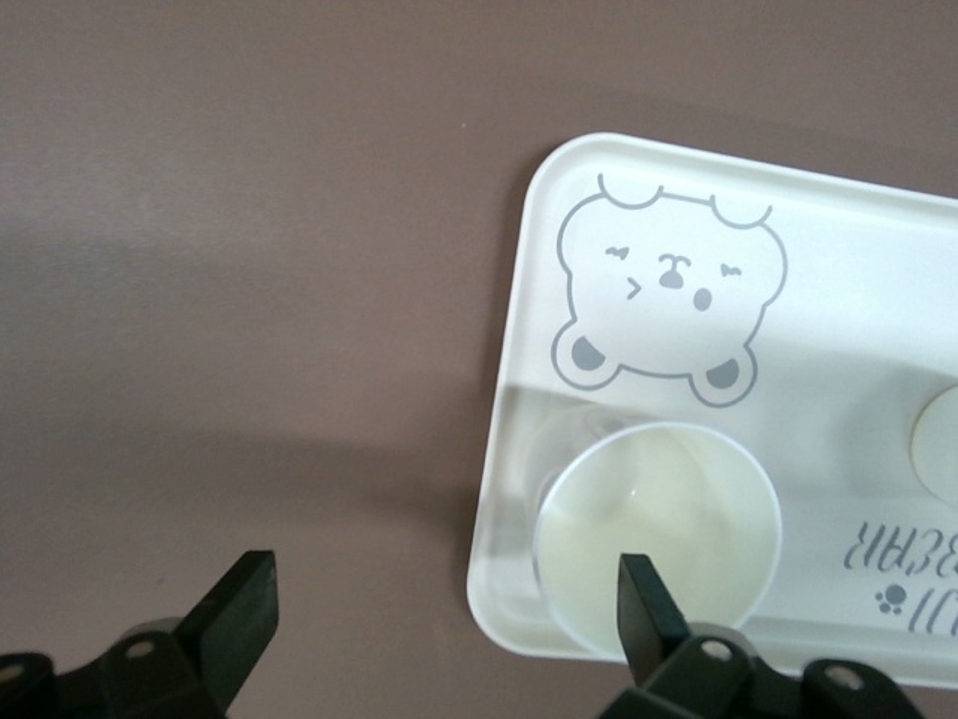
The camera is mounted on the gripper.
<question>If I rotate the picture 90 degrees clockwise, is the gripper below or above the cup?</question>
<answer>above</answer>
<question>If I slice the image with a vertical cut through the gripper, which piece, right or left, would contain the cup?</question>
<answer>right</answer>
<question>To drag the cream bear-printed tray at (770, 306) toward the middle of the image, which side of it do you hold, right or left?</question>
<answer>left</answer>
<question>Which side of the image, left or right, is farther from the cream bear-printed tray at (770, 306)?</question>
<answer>left</answer>
